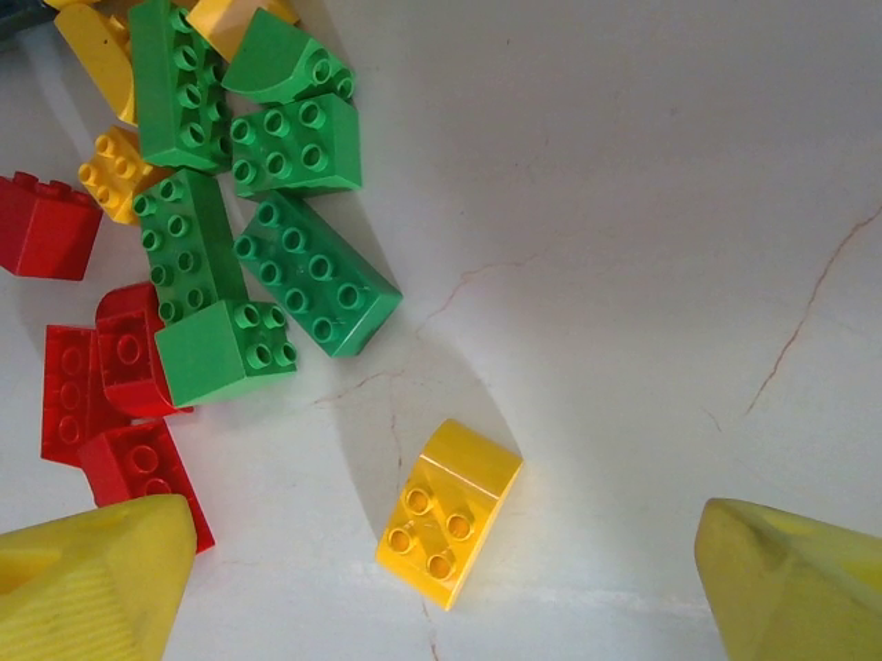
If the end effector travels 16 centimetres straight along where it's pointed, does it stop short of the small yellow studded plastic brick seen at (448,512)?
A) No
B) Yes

A

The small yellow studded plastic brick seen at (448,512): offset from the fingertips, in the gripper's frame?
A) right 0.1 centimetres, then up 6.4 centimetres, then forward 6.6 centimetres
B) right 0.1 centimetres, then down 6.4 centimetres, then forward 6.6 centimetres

B

